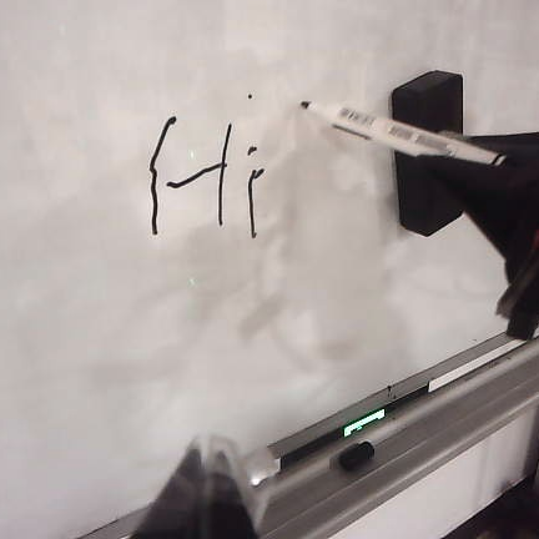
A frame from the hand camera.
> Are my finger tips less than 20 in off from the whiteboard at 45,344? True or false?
true
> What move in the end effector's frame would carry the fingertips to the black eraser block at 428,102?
5.1 in to the right; 1.3 in down; 13.5 in forward
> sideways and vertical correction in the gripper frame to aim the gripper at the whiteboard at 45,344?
4.6 in to the left; 5.3 in down
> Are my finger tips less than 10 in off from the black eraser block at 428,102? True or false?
false
